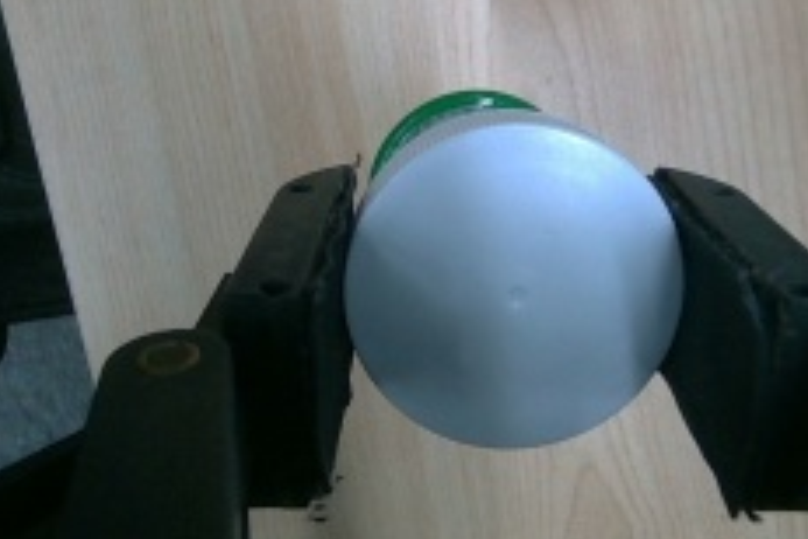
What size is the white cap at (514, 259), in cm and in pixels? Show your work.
Actual span ≈ 3.8 cm
Edges: (514, 113), (514, 446)
Apparent span = 446 − 113 = 333 px
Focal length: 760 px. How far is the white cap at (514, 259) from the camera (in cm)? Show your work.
Distance = focal length × actual span ÷ apparent span = 760 × 3.8 ÷ 333 = 8.7 cm
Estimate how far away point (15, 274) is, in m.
0.363
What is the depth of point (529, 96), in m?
0.209
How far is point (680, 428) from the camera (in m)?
0.222
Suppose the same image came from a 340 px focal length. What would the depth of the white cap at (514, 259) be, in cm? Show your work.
Distance = focal length × actual span ÷ apparent span = 340 × 3.8 ÷ 333 = 3.9 cm
